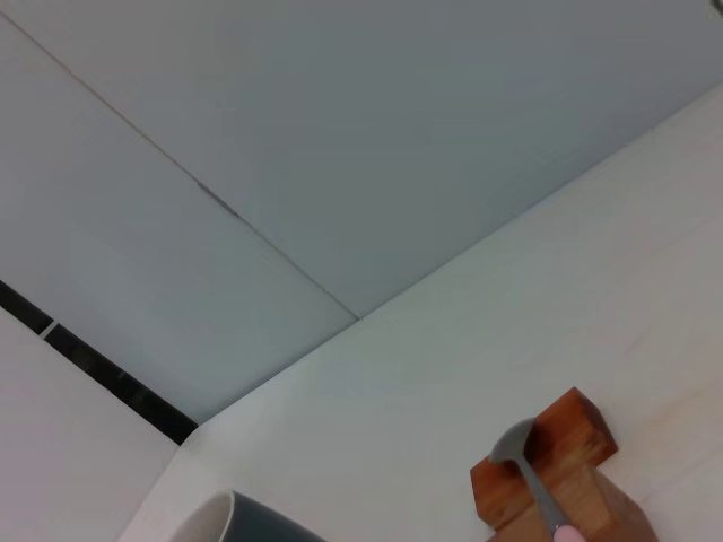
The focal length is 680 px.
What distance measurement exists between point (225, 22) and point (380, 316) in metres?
0.278

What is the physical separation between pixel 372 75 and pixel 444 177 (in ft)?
0.315

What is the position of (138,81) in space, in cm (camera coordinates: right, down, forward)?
(-19.1, -15.8, 57.1)

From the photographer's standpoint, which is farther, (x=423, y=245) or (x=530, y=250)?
(x=423, y=245)

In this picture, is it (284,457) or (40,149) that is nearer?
(284,457)

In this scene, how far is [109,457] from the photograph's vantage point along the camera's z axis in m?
0.856

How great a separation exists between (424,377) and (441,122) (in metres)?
0.187

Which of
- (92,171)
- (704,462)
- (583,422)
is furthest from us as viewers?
(92,171)

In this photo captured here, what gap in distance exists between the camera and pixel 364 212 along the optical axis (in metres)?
0.579

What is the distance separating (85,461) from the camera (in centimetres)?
83.8

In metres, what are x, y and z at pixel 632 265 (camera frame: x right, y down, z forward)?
(0.133, -0.003, 0.350)

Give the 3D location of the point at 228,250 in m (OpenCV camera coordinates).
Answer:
(-0.138, -0.022, 0.671)

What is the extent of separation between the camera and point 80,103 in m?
0.612

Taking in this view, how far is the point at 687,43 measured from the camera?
0.417 metres

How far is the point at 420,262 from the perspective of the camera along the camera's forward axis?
1.948ft

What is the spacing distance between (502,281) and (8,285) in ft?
2.209

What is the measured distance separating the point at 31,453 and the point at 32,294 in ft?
0.634

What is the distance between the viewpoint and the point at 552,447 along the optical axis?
0.874 feet

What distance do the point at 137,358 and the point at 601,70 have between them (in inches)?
26.00

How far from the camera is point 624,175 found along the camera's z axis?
43.4 cm

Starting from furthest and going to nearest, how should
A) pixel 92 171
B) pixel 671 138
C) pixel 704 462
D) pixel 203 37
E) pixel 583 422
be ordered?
pixel 92 171
pixel 203 37
pixel 671 138
pixel 583 422
pixel 704 462

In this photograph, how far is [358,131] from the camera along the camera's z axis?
20.78 inches

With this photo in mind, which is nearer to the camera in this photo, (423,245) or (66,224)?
(423,245)
